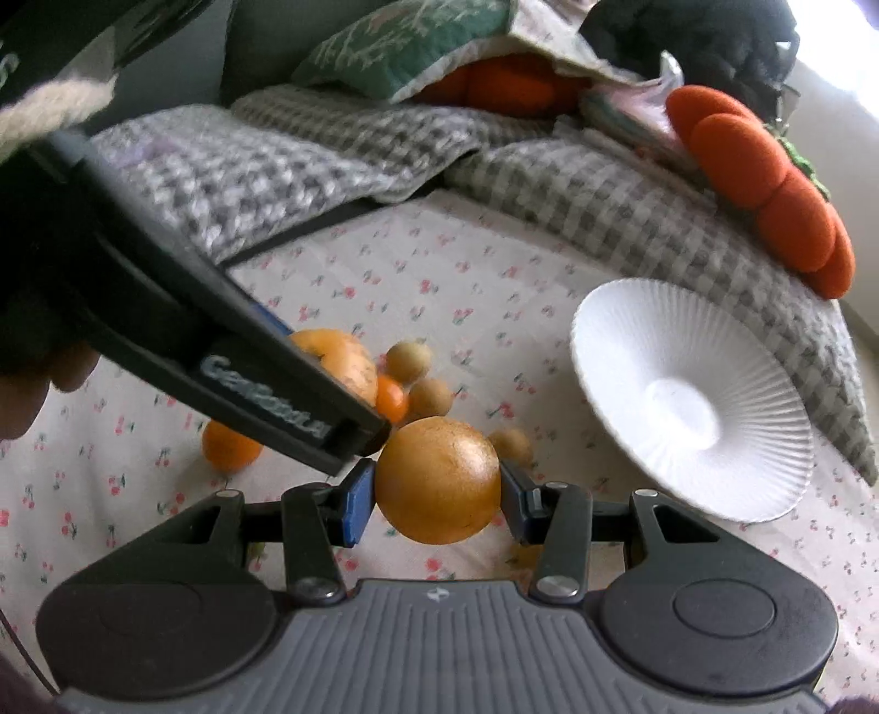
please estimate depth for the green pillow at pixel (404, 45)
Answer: 41.0 centimetres
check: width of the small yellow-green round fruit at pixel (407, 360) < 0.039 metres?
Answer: yep
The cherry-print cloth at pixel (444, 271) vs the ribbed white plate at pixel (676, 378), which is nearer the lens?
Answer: the ribbed white plate
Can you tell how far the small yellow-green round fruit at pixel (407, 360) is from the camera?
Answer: 25.1 centimetres
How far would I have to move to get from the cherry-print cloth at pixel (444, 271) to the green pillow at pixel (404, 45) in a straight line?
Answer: 35.4 centimetres
